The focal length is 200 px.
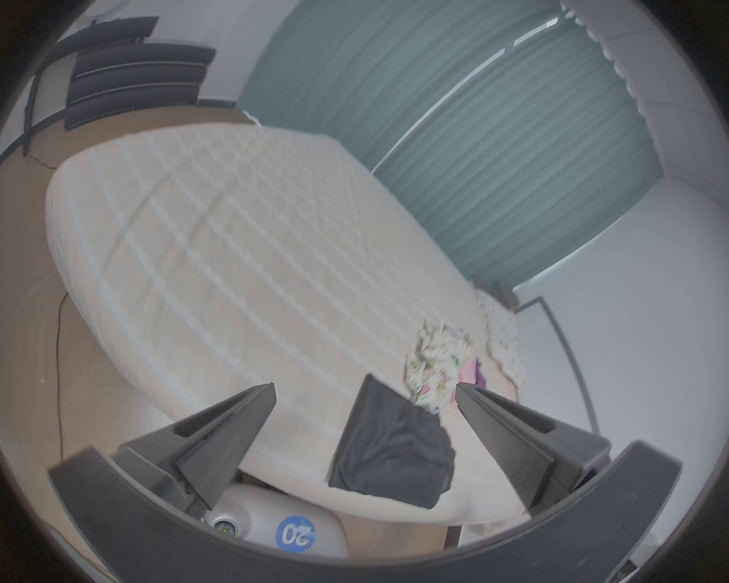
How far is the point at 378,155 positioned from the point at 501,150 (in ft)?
3.145

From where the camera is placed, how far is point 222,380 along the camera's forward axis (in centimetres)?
21.9

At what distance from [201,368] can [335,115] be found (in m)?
1.883

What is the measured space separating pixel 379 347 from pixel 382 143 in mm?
1567

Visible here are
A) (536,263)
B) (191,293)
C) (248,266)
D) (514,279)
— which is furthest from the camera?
(514,279)

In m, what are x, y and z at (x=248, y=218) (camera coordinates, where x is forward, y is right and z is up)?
(0.377, -0.248, 0.158)

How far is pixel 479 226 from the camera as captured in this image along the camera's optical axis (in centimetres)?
147.2

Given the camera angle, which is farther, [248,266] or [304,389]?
[248,266]

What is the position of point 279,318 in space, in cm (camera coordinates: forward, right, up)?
(32.6, -14.6, -4.7)

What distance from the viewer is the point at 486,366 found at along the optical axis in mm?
880

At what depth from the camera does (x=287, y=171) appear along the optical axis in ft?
1.850

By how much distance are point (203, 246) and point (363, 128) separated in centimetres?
160.9

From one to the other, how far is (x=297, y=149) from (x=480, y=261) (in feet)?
5.569

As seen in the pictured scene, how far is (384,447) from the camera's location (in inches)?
11.73

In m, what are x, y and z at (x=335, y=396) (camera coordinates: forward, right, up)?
(0.323, -0.049, -0.185)

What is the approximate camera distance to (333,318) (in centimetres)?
40.9

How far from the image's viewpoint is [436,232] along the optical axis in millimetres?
1629

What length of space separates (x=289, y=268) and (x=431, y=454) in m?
0.506

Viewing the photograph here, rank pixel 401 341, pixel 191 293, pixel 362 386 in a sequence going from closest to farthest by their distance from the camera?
pixel 191 293
pixel 362 386
pixel 401 341

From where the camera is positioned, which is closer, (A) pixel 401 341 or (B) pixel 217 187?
(B) pixel 217 187

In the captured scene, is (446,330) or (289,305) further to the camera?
(446,330)

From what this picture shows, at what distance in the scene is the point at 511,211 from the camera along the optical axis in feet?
4.277

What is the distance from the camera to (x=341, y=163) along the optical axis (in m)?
0.932
